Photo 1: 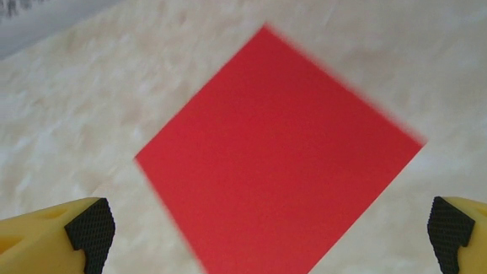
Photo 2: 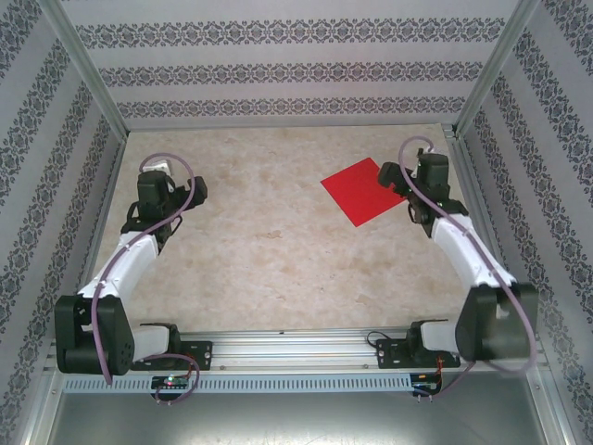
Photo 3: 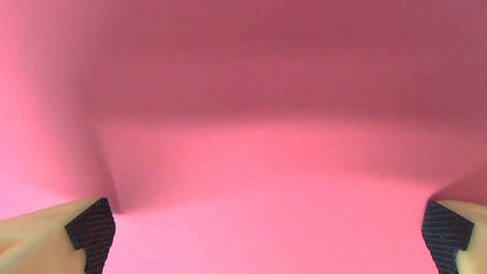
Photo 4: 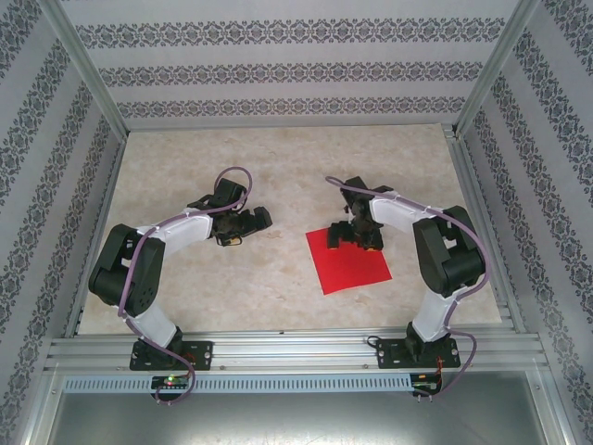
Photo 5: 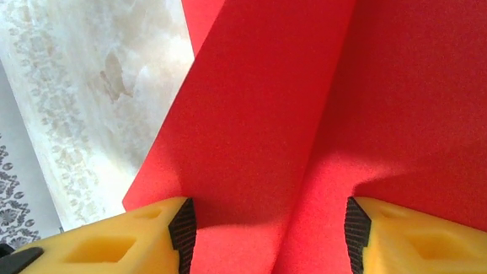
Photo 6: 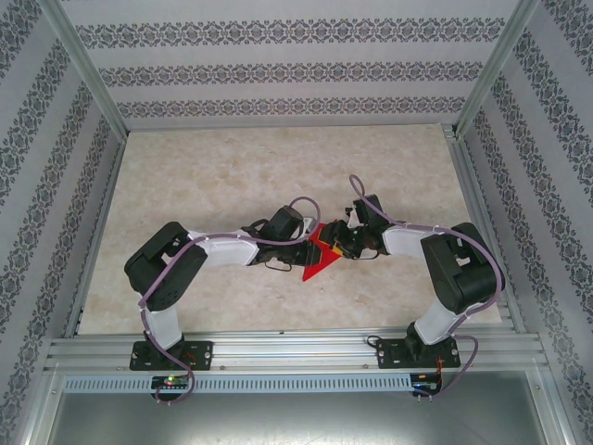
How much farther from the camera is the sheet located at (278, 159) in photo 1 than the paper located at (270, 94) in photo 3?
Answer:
8.1 inches
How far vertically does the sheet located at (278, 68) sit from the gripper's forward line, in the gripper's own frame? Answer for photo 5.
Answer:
up by 1.6 inches
